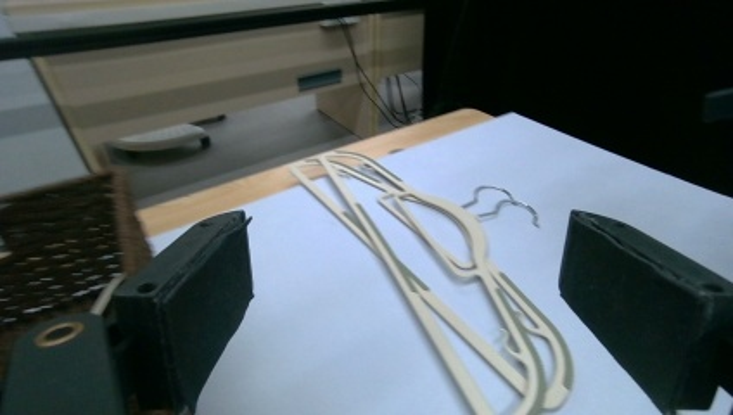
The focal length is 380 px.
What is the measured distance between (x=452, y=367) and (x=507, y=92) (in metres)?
1.213

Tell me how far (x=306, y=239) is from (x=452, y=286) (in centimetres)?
16.5

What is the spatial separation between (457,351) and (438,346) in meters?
0.016

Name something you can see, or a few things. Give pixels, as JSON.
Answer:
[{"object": "hangers", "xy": [433, 251]}]

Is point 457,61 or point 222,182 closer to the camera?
point 457,61

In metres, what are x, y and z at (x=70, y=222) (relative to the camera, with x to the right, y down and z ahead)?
(-0.248, 0.012, 0.310)

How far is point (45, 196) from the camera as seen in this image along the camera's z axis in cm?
29.2

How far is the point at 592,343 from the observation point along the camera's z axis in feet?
1.018

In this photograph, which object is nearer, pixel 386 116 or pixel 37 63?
pixel 37 63

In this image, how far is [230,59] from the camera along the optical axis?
4.503 feet

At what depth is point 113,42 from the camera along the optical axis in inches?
34.86

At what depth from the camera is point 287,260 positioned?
39.2 centimetres

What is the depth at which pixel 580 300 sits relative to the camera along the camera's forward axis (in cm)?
9.2

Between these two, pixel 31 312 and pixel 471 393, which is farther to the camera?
pixel 31 312

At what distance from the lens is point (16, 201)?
0.284 m

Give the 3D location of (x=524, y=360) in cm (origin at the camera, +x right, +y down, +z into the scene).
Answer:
(12.5, 12.1, 29.6)

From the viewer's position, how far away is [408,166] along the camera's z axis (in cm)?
54.6

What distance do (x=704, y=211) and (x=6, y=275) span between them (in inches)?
28.32
